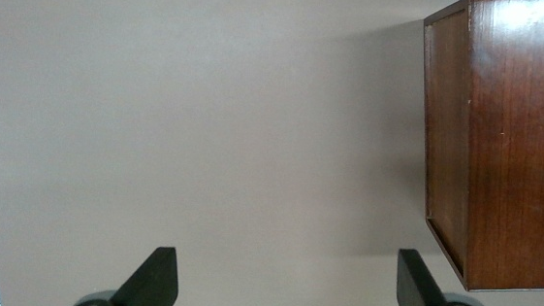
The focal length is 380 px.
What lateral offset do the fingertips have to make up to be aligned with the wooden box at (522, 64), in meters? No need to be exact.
right: 0.24
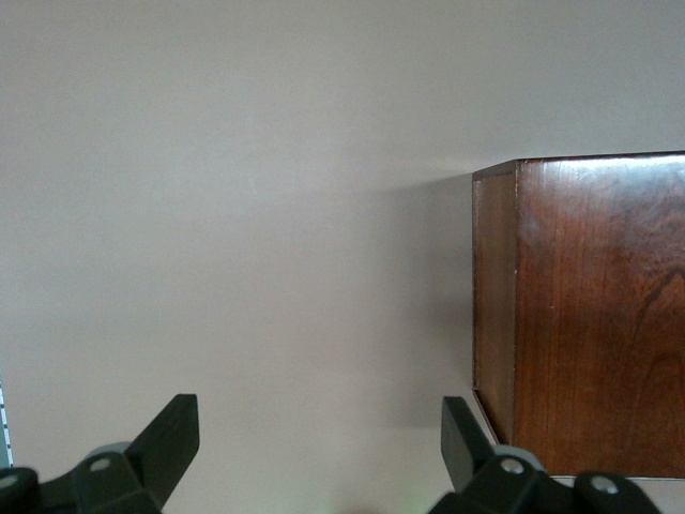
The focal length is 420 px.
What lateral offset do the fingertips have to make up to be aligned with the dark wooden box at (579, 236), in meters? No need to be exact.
right: 0.24
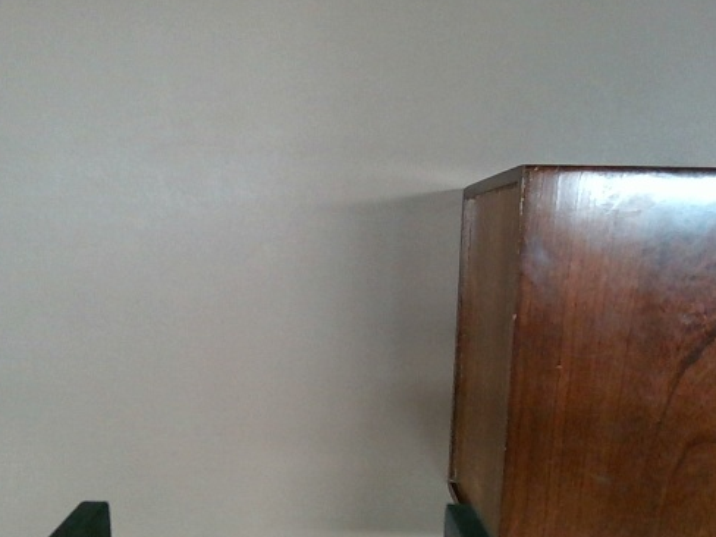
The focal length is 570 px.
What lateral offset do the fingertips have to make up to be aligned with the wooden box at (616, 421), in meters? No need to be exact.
right: 0.25
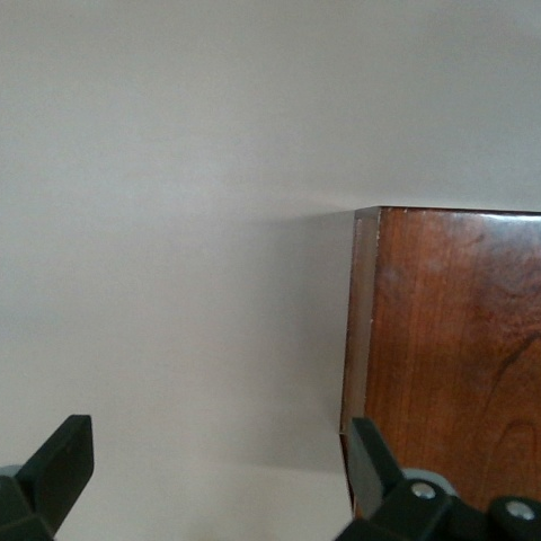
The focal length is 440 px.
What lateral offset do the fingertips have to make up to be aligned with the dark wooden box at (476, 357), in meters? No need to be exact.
right: 0.23
